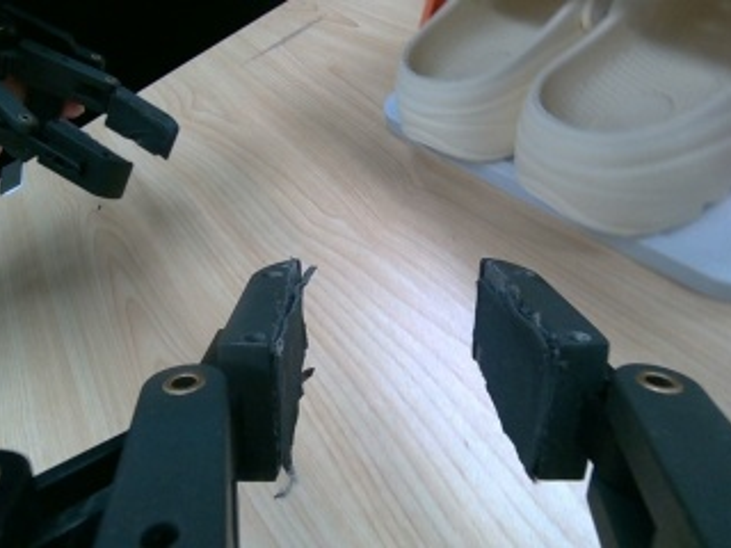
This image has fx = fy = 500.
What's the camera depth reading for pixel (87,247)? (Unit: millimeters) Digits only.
348
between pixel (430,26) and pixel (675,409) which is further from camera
pixel (430,26)
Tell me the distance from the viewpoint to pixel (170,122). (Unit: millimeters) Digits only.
276
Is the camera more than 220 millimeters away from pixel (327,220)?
yes
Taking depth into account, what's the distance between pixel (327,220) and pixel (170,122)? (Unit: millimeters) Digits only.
105
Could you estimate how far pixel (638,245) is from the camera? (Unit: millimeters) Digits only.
221
